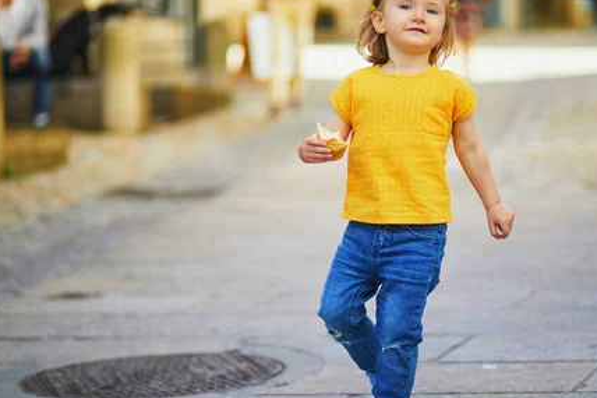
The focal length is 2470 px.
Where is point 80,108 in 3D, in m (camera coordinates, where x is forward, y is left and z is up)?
(25.35, 2.23, 0.93)

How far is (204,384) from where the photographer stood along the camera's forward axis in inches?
348

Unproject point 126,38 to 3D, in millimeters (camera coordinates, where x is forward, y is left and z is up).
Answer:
(24690, 1716, 1598)

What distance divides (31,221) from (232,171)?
3.30 metres

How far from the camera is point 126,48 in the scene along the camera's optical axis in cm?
2459

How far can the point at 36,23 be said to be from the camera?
22.8 m

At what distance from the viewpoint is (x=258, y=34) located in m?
30.5

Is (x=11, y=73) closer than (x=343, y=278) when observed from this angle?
No

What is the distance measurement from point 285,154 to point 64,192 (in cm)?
245

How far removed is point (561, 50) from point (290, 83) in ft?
46.7

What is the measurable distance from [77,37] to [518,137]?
6.26 meters

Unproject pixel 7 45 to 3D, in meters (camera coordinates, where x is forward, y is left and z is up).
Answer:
(22.75, 2.67, 1.41)

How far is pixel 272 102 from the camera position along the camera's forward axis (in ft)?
80.4

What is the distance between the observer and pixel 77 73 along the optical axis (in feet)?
88.6

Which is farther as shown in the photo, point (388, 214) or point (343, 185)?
point (343, 185)

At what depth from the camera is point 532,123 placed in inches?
872

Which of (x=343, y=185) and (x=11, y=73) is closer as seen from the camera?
(x=343, y=185)

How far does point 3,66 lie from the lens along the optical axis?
74.7 feet

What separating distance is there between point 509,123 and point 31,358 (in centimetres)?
1293

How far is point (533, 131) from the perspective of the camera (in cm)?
2124

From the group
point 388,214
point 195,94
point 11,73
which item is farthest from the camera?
point 195,94

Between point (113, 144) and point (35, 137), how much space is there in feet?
9.10

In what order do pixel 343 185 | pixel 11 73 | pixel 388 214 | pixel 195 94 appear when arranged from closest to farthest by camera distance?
pixel 388 214
pixel 343 185
pixel 11 73
pixel 195 94
